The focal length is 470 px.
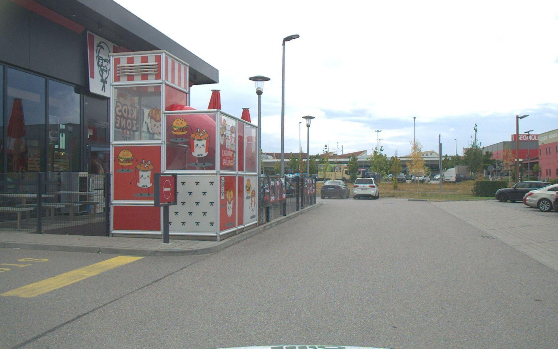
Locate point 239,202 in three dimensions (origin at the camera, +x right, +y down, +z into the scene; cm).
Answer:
(-101, 68, 1070)

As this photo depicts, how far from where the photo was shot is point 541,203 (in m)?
23.6

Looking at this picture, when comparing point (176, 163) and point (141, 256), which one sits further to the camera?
point (176, 163)

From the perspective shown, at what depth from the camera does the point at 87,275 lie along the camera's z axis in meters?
6.82

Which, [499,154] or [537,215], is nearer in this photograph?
[537,215]

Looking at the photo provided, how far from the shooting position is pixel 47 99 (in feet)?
46.8

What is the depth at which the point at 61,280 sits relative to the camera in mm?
6427

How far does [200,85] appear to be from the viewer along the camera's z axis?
2484cm

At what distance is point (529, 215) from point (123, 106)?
58.3 ft

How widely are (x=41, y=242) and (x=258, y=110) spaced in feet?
22.4

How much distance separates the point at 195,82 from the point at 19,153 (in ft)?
30.6

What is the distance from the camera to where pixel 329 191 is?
36.7 meters

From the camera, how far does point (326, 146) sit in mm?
46612

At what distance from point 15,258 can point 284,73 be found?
417 inches

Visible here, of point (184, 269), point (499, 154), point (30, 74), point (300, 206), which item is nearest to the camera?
point (184, 269)

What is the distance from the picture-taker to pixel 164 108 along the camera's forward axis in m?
9.69

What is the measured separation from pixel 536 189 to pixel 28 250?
76.8ft

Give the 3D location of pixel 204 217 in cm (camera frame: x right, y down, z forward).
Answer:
(-160, 89, 955)

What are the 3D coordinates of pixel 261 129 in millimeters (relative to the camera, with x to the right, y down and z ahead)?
(-665, -1193, 13825)

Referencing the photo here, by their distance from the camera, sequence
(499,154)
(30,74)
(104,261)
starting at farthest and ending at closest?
(499,154), (30,74), (104,261)

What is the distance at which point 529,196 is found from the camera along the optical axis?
2425 cm

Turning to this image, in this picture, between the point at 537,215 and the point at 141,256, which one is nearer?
the point at 141,256

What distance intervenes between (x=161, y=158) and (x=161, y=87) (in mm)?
1399
